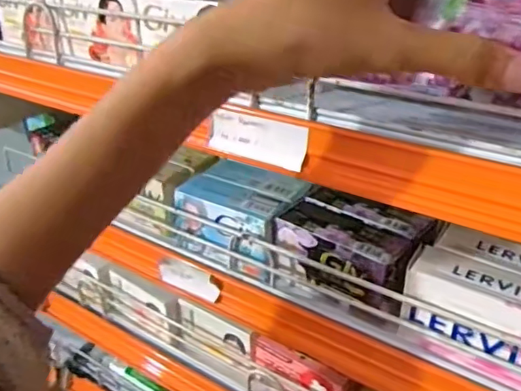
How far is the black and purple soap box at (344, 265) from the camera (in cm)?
39.1
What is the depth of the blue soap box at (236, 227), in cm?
43.6
